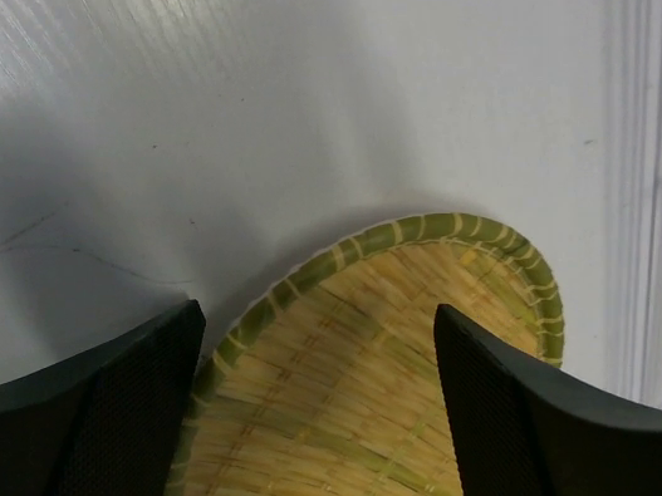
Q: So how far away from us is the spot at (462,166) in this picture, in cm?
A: 18.0 centimetres
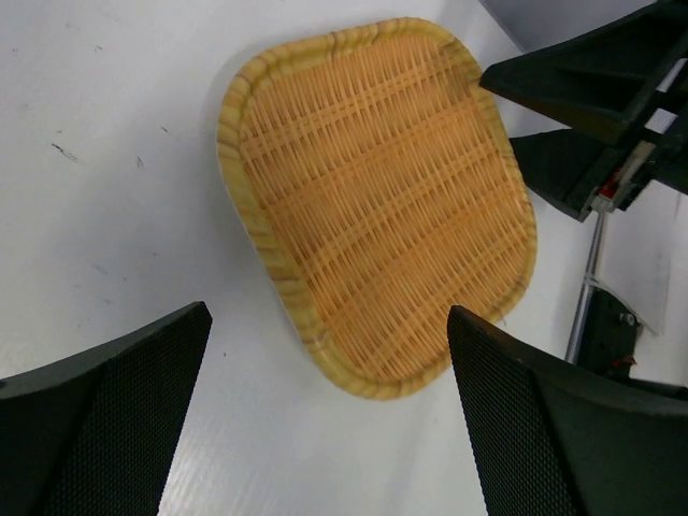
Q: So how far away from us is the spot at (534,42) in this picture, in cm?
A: 36.8 centimetres
